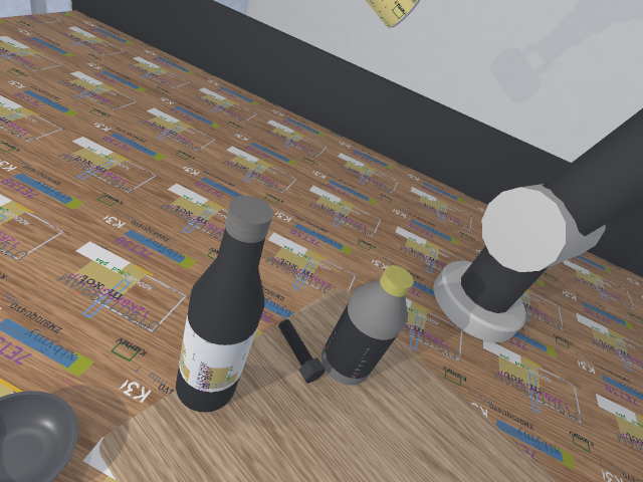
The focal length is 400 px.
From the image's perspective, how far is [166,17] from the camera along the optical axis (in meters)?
0.96

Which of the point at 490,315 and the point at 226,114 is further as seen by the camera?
the point at 226,114

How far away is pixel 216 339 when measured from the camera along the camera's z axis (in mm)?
318

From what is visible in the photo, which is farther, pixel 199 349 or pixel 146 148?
pixel 146 148

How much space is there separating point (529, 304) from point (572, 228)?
265mm

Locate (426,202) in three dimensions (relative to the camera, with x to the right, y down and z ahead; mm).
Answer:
(222, -82, 856)

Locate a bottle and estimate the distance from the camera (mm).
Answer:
(368, 326), 403 mm

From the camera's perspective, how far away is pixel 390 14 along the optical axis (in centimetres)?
68.5

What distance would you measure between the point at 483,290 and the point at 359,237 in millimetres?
214

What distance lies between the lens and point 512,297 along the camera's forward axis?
1.879ft

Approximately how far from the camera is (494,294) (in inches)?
22.58

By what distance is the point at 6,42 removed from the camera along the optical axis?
0.80 metres

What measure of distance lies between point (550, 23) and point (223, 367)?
2.54 meters

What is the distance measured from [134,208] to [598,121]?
2483mm

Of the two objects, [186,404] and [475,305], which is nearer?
[186,404]

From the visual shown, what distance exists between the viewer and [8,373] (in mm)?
366

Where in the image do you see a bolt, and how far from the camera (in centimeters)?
[307, 365], 44.1 centimeters

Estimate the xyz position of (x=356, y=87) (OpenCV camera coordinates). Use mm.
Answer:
(77, -341, 901)

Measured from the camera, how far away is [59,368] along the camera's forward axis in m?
0.38
